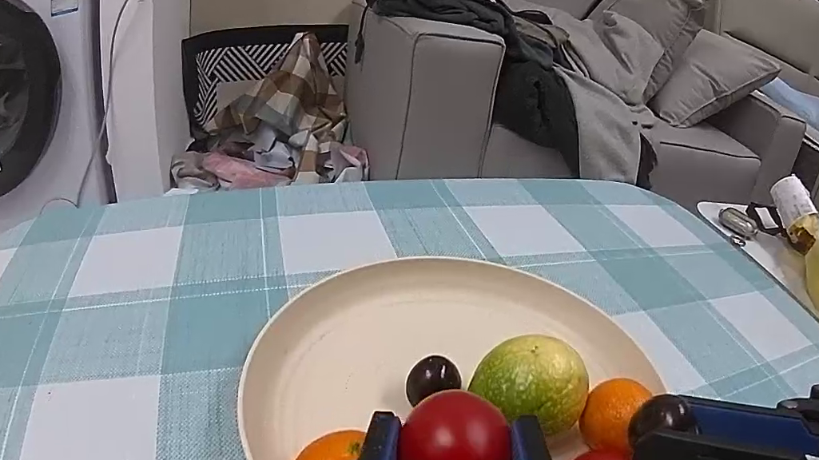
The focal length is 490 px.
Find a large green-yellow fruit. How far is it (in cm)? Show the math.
Pixel: (537, 374)
Opposite edges: (483, 358), (584, 402)
Size in pixels = sqrt((584 - 483)**2 + (402 - 358)**2) = 110 px
Physical size ~ 4.6 cm
Depth = focal length * physical size / size in pixels = 490 * 4.6 / 110 = 20.5 cm
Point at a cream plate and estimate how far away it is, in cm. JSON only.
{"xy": [332, 359], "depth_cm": 23.2}
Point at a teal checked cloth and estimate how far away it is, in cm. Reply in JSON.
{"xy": [61, 425], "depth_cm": 17.3}
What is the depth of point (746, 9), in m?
1.484
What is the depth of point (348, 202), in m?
0.379
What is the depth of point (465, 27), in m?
0.808
